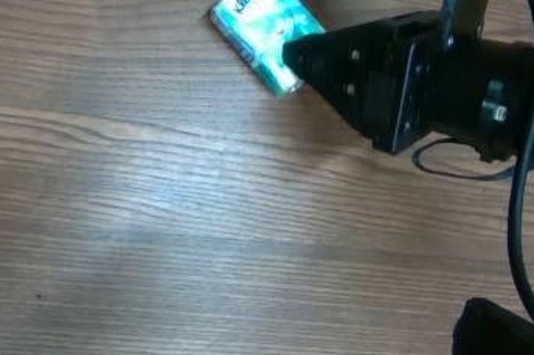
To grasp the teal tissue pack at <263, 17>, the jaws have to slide right.
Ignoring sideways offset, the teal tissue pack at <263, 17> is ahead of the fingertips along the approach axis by 269 mm.
